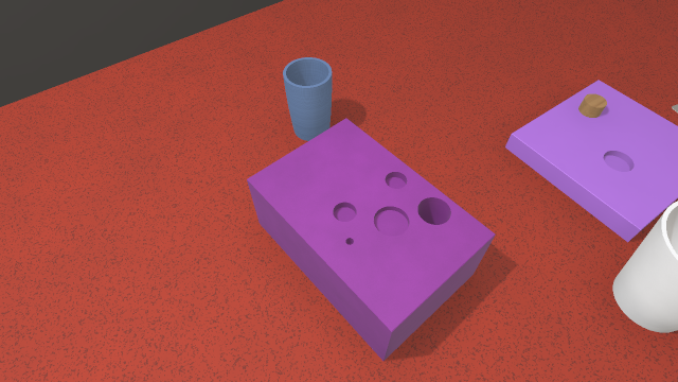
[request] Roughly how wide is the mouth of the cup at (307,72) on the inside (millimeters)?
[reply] 43
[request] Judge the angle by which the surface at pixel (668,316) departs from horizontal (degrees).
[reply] 82
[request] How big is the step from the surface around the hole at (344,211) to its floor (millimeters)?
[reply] 7
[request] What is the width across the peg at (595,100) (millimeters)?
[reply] 23
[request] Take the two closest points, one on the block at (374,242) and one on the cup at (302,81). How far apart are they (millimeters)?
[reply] 44
